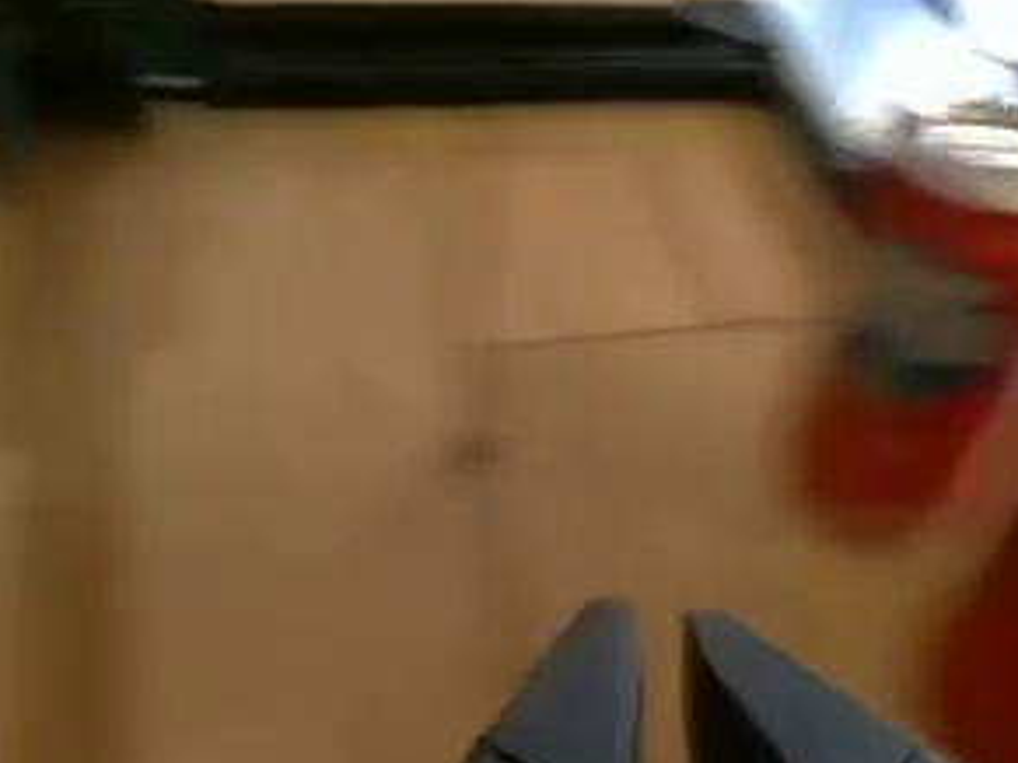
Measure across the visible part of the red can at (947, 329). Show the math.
True size ≈ 12.2 cm
Endpoints: (899, 534), (996, 122)
Size in pixels = √((996 - 899)² + (534 - 122)²) = 423 px
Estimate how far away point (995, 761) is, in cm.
28.9
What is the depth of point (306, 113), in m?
0.57
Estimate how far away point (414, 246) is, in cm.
50.6
